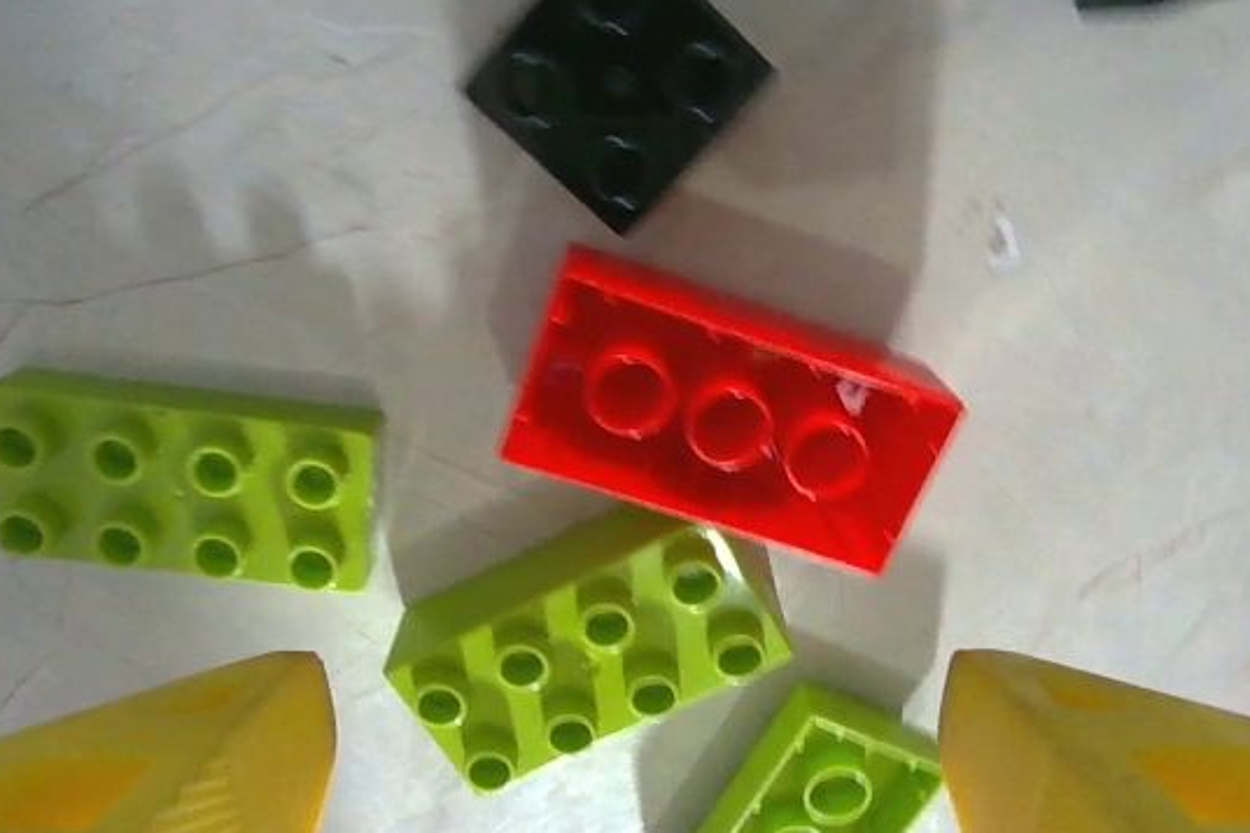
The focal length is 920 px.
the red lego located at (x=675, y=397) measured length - 6.3 cm.
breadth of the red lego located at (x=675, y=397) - 3.4 cm.
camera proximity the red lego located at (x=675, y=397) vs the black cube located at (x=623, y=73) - The black cube.
